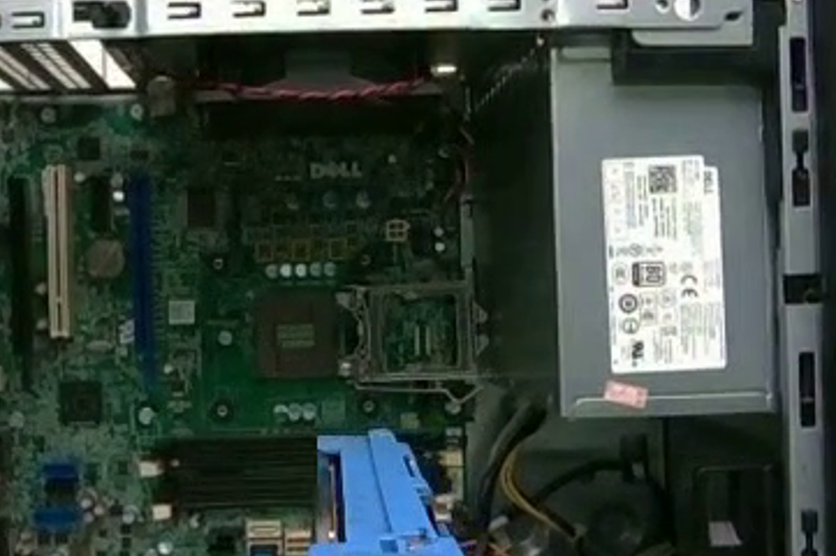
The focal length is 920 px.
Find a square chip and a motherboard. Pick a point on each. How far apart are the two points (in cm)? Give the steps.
Square chip: pixel (295, 318), depth ≈ 46.8 cm
Motherboard: pixel (232, 281), depth ≈ 46.8 cm
Gap across the image ≈ 3.7 cm
Depth gap = 46.8 - 46.8 = 0.0 cm
Total distance = sqrt(gap across the image^2 + depth gap^2) = sqrt(3.7^2 + 0.0^2) = 3.7 cm
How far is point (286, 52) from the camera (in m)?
0.324
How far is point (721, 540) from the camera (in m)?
0.333
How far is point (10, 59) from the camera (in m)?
0.391
